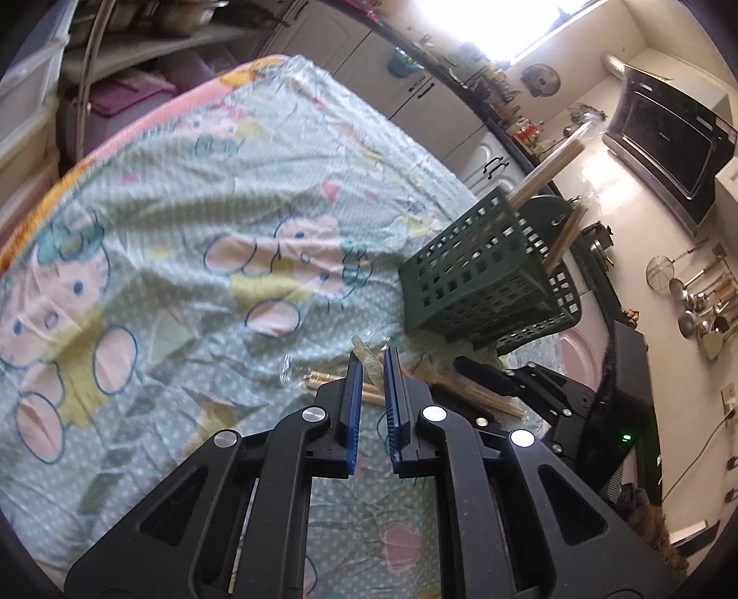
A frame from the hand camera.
> Of the teal cartoon-print cloth at pixel (185, 221) and pixel (560, 282), which one is farther from the camera?
Pixel (560, 282)
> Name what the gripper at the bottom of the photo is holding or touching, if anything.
Possibly a thin, pale stick
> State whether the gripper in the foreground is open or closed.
The gripper is nearly closed, with only a narrow gap between its jaws.
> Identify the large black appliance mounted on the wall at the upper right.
It is a kitchen range hood.
> depth from camera for the spot at pixel (485, 286)
Approx. 18.5 cm
> Tell me the distance from the viewpoint to pixel (147, 214).
Approx. 13.0 cm
